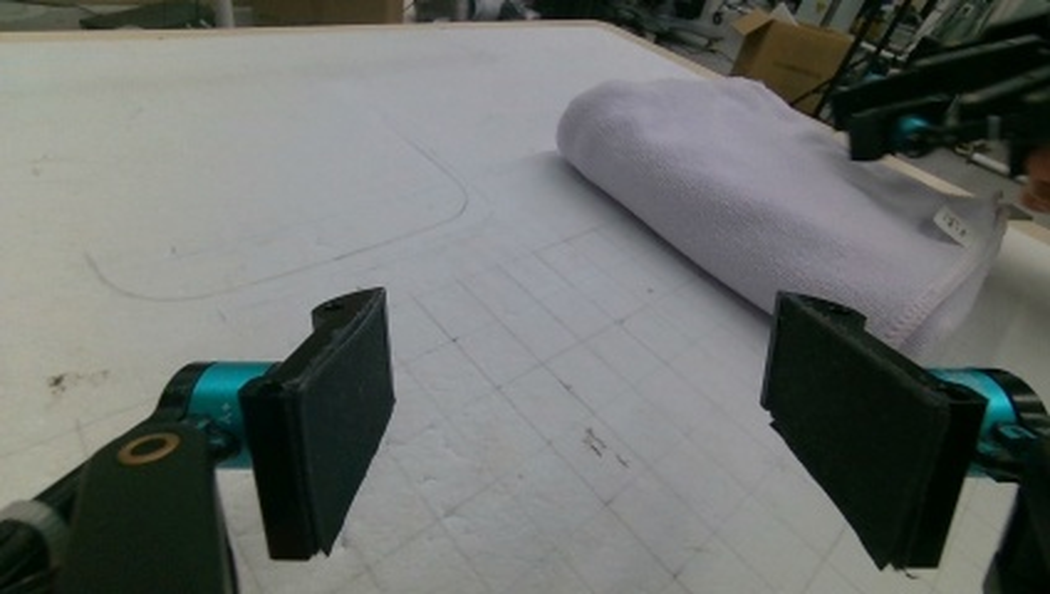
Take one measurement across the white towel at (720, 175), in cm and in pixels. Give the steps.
Physical span ≈ 18.5 cm
Edges: (576, 102), (971, 303)
Apparent span = √((971 − 576)² + (303 − 102)²) = 443 px
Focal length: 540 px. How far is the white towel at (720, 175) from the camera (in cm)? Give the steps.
Distance = focal length × physical span ÷ apparent span = 540 × 18.5 ÷ 443 = 22.6 cm
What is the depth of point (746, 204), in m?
0.221
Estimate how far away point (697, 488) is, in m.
0.157
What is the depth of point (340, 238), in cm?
21.0
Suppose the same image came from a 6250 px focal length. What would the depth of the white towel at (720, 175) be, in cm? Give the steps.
Distance = focal length × physical span ÷ apparent span = 6250 × 18.5 ÷ 443 = 261.0 cm
